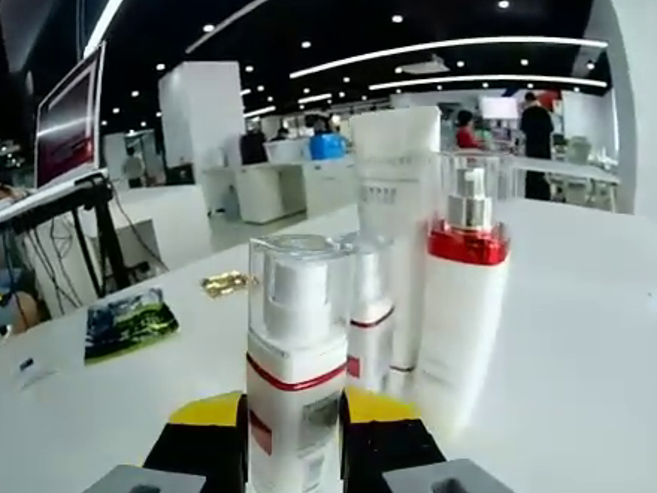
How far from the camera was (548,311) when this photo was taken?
0.28 metres

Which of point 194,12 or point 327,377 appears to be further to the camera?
point 194,12

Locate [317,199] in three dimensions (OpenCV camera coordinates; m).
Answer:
(-0.109, -0.473, 3.161)

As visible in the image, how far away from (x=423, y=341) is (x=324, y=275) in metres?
0.09

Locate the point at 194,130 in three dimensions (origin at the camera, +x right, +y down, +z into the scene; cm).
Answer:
(-180.2, -162.1, 388.2)

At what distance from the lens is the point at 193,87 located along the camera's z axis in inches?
149.36

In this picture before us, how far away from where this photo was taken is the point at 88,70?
1.226ft

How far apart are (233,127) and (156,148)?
5.563ft

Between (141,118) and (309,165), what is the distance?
3.77 meters

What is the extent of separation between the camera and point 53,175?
453mm

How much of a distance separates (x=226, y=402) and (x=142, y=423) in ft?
0.54

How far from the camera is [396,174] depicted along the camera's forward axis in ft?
0.51

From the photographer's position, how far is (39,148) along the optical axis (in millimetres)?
480

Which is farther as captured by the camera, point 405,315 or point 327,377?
point 405,315

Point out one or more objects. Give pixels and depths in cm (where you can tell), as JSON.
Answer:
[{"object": "white table", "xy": [618, 351]}, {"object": "tall tube", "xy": [397, 224], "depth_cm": 15.8}, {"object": "small pump bottle", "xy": [294, 381], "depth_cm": 8.7}, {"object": "red-collared bottle", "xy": [463, 307], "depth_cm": 13.3}]

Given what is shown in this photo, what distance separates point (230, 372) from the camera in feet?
0.81

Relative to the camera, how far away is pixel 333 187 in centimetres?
300.8

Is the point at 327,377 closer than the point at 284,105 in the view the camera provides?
Yes
